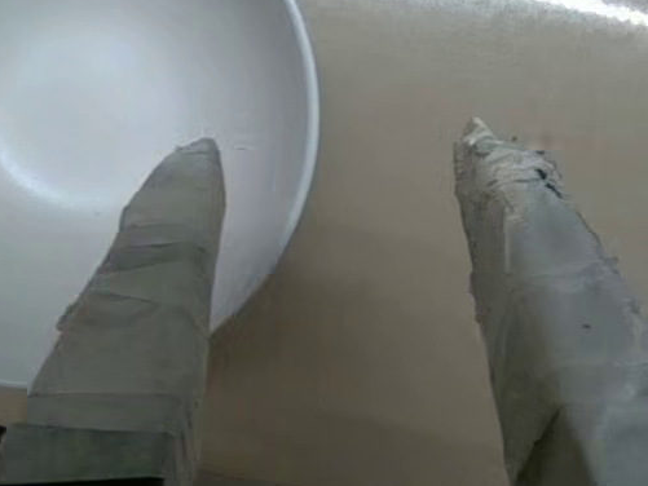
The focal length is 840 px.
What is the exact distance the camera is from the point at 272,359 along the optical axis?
0.802ft

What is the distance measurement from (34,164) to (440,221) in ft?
0.376

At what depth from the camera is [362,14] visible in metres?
0.228

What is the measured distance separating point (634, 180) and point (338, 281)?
0.091m

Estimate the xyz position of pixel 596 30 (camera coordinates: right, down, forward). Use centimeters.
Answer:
(7.6, -6.0, 23.6)

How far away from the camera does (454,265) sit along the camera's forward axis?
245 millimetres

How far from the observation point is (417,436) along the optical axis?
0.254 metres

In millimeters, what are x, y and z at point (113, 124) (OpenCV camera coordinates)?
(-58, -32, 224)

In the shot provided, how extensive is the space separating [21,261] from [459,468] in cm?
14.2

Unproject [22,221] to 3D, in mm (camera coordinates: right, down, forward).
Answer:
(-81, -6, 221)

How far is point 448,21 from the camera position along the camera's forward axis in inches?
9.09

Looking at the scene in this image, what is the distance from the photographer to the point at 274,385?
0.246 metres

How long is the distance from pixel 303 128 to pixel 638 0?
117 millimetres

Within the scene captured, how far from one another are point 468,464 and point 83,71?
0.529ft

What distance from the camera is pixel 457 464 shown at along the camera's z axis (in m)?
0.258

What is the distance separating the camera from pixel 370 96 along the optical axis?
23.3 cm

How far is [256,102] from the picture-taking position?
0.666 ft
